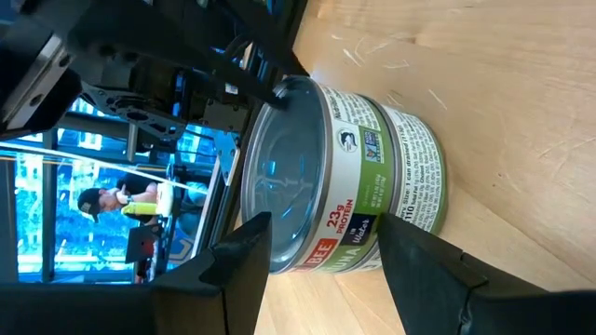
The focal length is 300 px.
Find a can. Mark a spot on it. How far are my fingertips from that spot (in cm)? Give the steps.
Where the fingertips would meet: at (328, 223), depth ≈ 11.0 cm
Can: at (345, 167), depth ≈ 10.9 cm
Forward = object depth − fingertip depth = 10.9 − 11.0 = -0.1 cm
Right of the fingertips ≈ 0.6 cm
Down from the fingertips ≈ -2.0 cm
Total distance = √(forward² + right² + down²) = √((-0.1)² + 0.6² + (-2.0)²) = 2.1 cm
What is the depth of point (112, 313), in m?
0.035
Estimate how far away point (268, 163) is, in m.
0.149
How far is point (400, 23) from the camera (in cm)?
17.3
